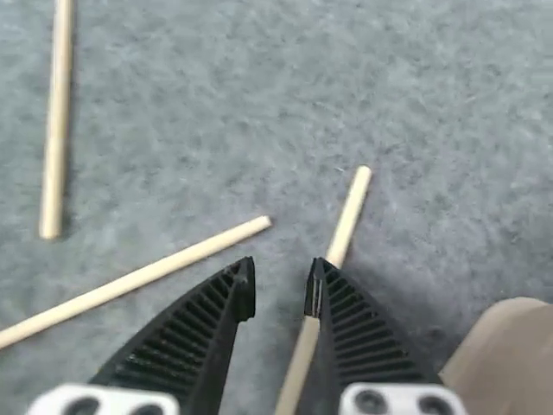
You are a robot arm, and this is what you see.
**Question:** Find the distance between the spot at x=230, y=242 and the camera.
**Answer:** Somewhere near 149 mm.

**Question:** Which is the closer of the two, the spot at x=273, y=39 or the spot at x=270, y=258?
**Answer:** The closer one is the spot at x=270, y=258.

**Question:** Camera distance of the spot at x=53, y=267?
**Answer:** Around 150 mm.

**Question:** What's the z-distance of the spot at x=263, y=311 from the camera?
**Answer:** Roughly 142 mm from the viewpoint.

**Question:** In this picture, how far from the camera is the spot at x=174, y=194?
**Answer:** Its depth is about 158 mm.

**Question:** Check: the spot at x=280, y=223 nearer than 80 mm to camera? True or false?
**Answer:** False.

